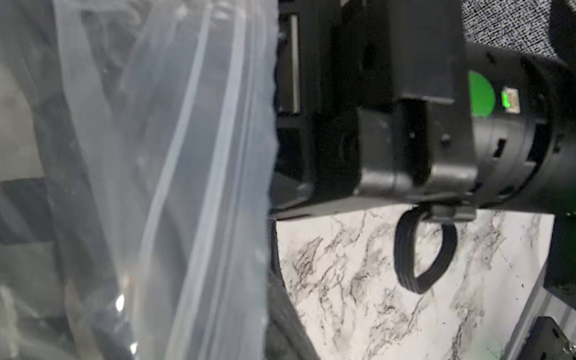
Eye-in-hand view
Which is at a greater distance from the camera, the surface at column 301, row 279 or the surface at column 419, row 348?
surface at column 419, row 348
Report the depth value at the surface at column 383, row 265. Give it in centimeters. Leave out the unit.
45
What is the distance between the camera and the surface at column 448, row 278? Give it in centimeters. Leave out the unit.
49
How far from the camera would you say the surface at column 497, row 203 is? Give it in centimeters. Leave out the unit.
17
